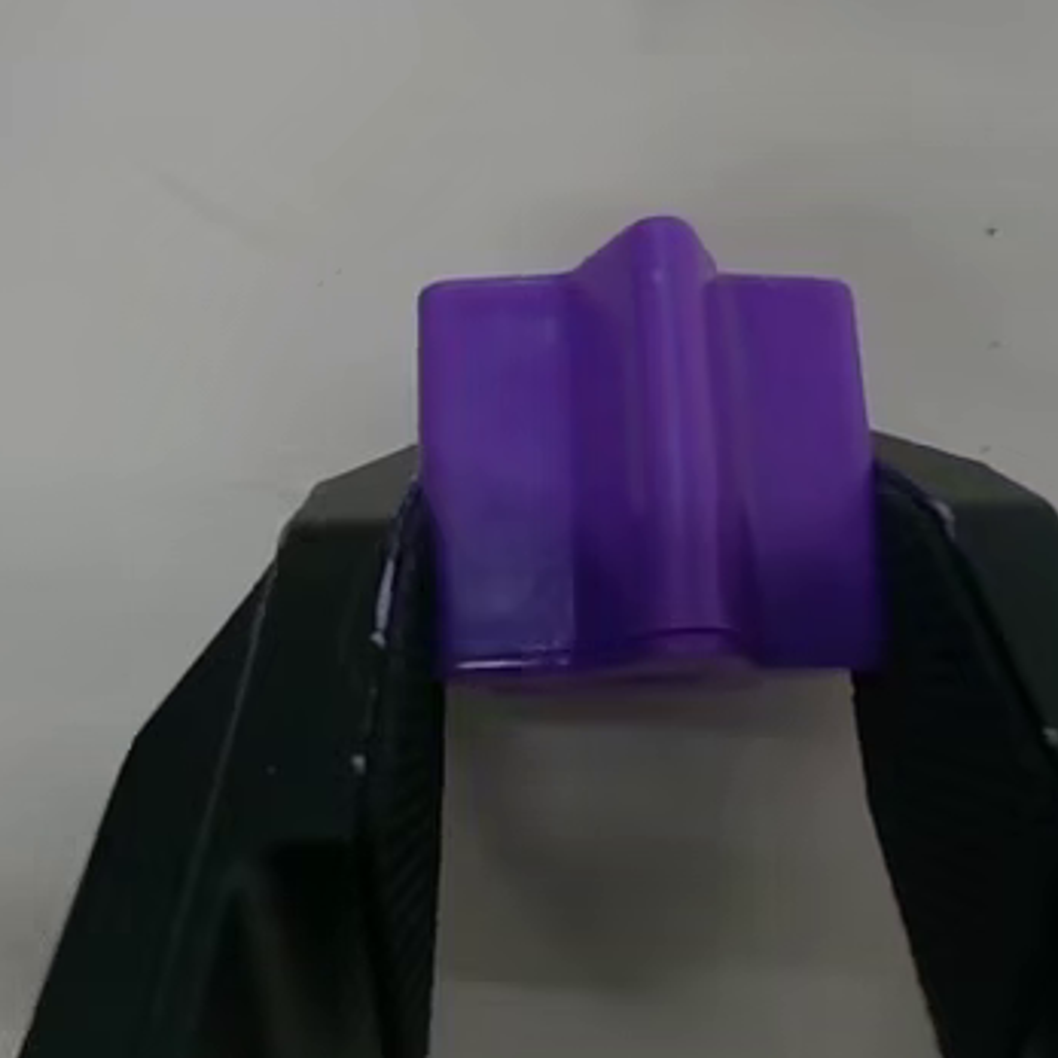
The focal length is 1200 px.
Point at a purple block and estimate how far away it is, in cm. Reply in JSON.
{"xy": [647, 443], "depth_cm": 7.5}
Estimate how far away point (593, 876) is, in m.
0.089
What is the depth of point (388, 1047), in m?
0.064
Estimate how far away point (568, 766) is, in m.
0.093
